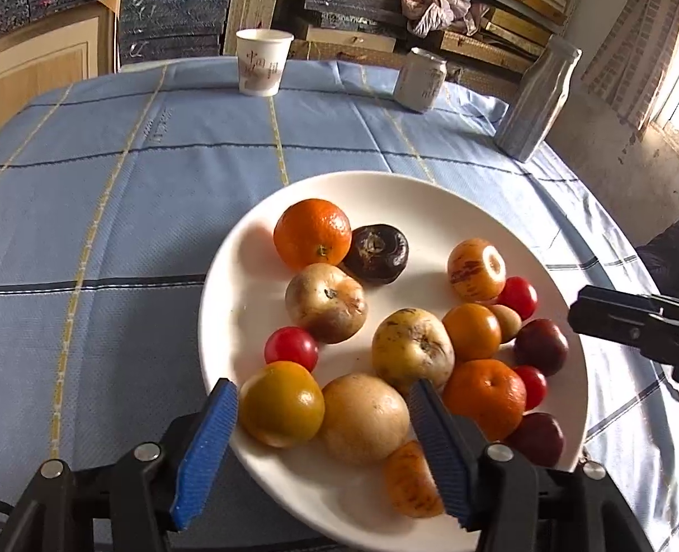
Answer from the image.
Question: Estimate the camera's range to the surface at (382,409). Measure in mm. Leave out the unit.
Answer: 146

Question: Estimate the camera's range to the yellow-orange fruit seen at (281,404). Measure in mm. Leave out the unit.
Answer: 129

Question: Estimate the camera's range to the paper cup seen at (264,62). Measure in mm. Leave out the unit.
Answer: 361

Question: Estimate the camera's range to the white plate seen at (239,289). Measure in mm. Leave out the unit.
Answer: 189

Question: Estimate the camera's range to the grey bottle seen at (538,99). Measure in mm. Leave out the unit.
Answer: 390

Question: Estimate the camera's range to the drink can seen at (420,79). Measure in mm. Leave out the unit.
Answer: 425

